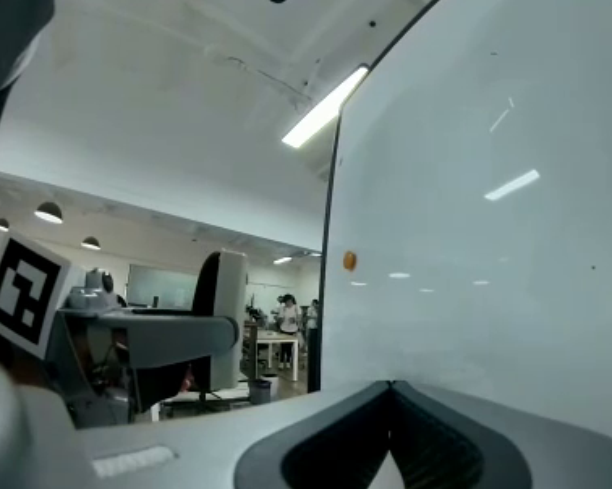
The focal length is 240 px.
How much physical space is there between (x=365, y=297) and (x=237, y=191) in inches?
141.62

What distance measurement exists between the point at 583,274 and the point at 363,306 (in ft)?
0.910

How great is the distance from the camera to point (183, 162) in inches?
135.10

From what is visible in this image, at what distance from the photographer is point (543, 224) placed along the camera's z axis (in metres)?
0.118

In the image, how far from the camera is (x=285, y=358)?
3.981m

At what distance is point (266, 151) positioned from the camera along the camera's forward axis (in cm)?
375.4

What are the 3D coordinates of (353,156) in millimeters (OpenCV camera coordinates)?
(87, -176, 467)

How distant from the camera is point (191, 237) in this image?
5.346 meters

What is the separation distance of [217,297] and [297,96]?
2467 millimetres

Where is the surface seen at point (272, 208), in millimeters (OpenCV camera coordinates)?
(-509, -547, 3829)

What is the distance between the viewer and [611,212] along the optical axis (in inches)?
2.84

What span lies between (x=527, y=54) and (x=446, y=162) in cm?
14.4

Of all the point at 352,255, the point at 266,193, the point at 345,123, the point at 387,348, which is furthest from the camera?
the point at 266,193

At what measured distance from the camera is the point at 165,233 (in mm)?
5199

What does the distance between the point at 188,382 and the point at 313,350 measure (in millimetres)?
297

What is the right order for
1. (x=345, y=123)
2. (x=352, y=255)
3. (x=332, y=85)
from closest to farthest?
(x=352, y=255) < (x=345, y=123) < (x=332, y=85)

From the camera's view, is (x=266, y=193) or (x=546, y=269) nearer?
(x=546, y=269)

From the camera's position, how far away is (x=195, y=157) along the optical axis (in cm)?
346.5

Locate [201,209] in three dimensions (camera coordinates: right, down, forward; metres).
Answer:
(-1.467, -0.482, 3.525)

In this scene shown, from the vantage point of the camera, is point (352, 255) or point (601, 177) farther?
point (352, 255)

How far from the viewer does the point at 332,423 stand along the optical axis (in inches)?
2.61

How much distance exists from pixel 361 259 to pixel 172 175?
373.5cm
